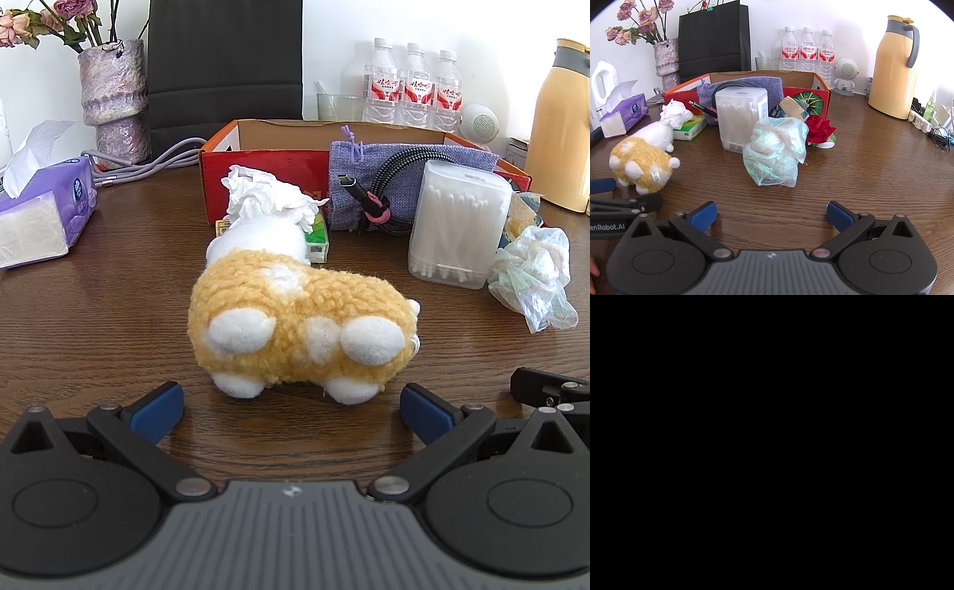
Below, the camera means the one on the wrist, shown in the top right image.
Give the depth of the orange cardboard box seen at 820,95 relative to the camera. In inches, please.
The orange cardboard box seen at 820,95 sits about 10 inches away.
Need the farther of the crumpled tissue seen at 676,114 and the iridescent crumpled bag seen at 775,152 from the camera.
The crumpled tissue is further.
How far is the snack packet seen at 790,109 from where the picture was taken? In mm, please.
That's 215 millimeters.
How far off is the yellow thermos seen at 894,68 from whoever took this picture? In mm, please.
Its depth is about 307 millimeters.
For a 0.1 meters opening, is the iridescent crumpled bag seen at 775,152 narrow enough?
yes
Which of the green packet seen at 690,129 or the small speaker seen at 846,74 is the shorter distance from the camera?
The green packet sits closer.
